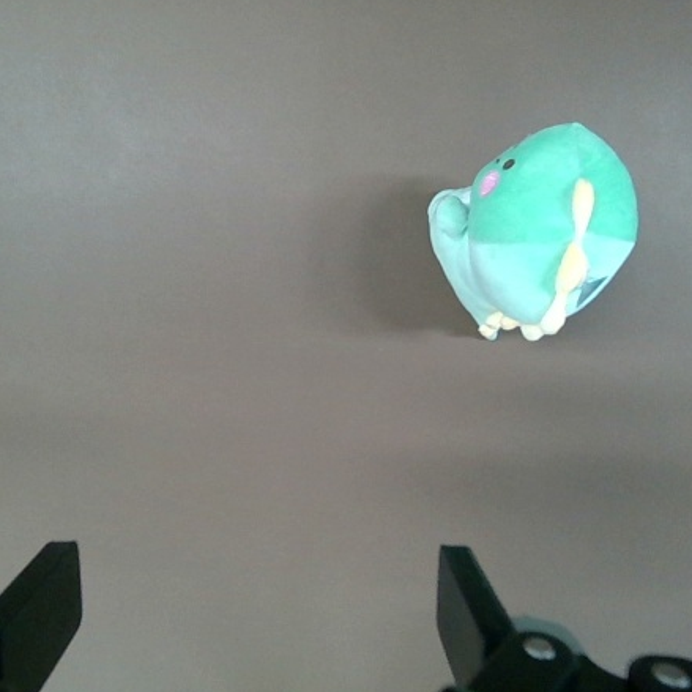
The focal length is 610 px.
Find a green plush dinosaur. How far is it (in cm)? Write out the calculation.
Location: (530, 241)
Edges: (495, 159), (586, 303)
Span in pixels = √((586 - 495)² + (303 - 159)²) = 170 px
Physical span ≈ 10.7 cm
Distance from the camera = focal length × physical span / span in pixels = 610 × 10.7 / 170 = 38.4 cm
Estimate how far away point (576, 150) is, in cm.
36.4
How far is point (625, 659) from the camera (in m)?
0.594
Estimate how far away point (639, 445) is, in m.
0.560
